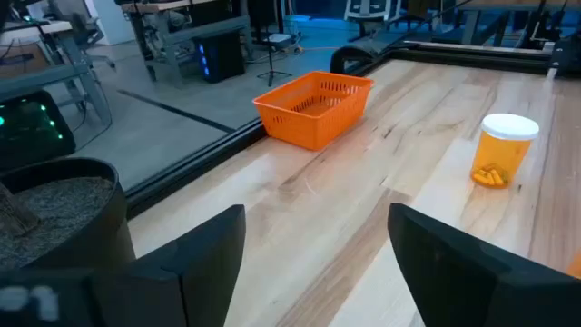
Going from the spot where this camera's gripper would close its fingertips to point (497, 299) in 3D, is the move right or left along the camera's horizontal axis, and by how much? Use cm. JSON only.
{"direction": "right", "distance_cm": 2.9}

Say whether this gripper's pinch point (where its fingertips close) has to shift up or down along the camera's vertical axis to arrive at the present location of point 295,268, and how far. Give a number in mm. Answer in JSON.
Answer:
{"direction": "down", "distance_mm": 64}

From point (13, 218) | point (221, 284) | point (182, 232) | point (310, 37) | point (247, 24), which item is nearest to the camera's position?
point (221, 284)

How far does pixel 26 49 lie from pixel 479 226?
107.17 inches

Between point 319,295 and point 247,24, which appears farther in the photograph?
point 247,24

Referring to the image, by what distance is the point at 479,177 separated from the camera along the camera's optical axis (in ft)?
1.013

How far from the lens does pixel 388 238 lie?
26.0cm

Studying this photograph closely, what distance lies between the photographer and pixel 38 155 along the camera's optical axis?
6.773 feet

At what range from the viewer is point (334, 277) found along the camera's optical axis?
9.14 inches

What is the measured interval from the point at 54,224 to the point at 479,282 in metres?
0.221

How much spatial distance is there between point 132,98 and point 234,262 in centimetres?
342.6

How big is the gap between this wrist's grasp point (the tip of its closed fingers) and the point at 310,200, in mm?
201

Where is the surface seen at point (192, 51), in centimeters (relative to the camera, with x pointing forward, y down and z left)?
(330.5, -131.0, 113.8)

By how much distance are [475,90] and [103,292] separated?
60.9cm

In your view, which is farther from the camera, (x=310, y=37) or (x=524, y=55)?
(x=310, y=37)

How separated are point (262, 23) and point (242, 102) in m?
1.958

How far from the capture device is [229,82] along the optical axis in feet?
10.441

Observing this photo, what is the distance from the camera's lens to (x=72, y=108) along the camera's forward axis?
2.903 m

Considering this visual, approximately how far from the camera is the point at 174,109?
268.0 cm

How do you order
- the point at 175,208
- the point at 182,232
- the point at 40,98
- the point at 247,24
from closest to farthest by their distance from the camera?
the point at 182,232, the point at 175,208, the point at 40,98, the point at 247,24

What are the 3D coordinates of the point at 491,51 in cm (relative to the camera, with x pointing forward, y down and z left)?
(64.3, -25.6, -44.0)

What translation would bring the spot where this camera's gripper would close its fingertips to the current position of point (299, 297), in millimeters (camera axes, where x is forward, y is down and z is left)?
(111, 79, 5)

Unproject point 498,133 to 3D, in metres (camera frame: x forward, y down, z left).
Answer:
(0.273, -0.032, -0.193)

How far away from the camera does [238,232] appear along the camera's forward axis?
3.78 inches

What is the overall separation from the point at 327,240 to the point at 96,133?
2713mm

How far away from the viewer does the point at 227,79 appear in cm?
328.1
